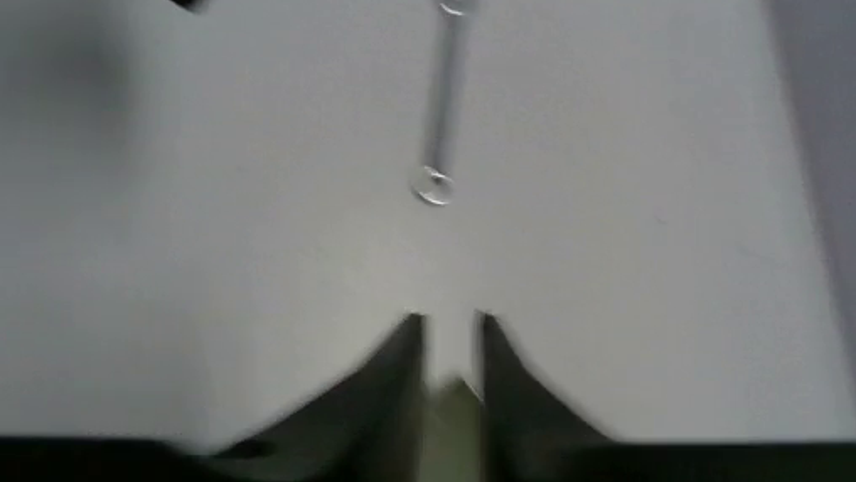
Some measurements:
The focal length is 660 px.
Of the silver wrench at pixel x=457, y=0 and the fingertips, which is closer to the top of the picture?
The silver wrench at pixel x=457, y=0.

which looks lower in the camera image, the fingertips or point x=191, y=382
Point x=191, y=382.

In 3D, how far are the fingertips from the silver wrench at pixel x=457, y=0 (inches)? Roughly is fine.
About 17 inches.

